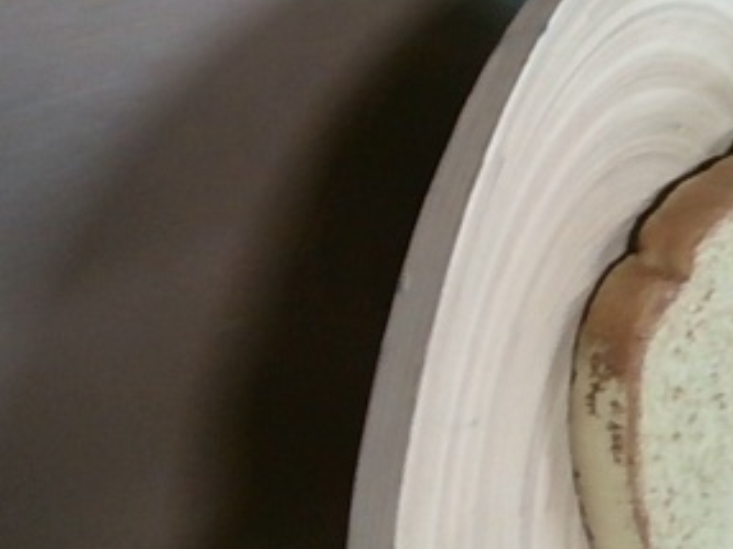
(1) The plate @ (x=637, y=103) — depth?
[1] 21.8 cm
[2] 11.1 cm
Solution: 1
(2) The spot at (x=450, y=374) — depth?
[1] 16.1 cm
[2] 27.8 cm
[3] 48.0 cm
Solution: 1
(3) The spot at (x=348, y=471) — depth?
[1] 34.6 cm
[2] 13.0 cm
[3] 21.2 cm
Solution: 3
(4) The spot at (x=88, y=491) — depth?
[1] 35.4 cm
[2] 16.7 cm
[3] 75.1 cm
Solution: 2
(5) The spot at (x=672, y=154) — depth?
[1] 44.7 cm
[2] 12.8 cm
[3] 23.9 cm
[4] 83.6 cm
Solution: 3
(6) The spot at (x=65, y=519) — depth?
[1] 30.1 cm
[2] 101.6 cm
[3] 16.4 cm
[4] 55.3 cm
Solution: 3
